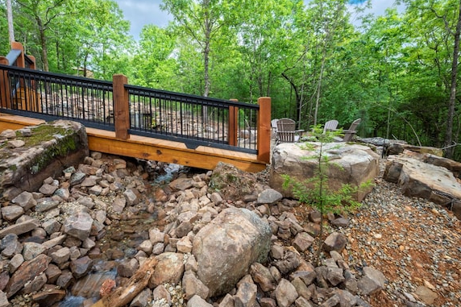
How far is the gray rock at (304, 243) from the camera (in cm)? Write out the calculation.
Endpoints: (308, 234), (296, 249)
Physical span ~ 20.9 cm
Span in the image = sqrt((308 - 296)**2 + (249 - 234)**2) = 19 px
Focal length ~ 200 px
Depth = focal length * physical span / span in the image = 200 * 20.9 / 19 = 220.0 cm
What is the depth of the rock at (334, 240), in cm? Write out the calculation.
Endpoints: (323, 242), (346, 242)
Physical span ~ 23.9 cm
Span in the image = 346 - 323 = 23 px
Depth = focal length * physical span / span in the image = 200 * 23.9 / 23 = 207.8 cm
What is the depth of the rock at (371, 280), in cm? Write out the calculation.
Endpoints: (369, 266), (369, 295)
Physical span ~ 24.8 cm
Span in the image = 295 - 266 = 29 px
Depth = focal length * physical span / span in the image = 200 * 24.8 / 29 = 171.0 cm
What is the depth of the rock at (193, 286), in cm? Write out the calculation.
Endpoints: (187, 270), (187, 300)
Physical span ~ 23.4 cm
Span in the image = 300 - 270 = 30 px
Depth = focal length * physical span / span in the image = 200 * 23.4 / 30 = 156.0 cm
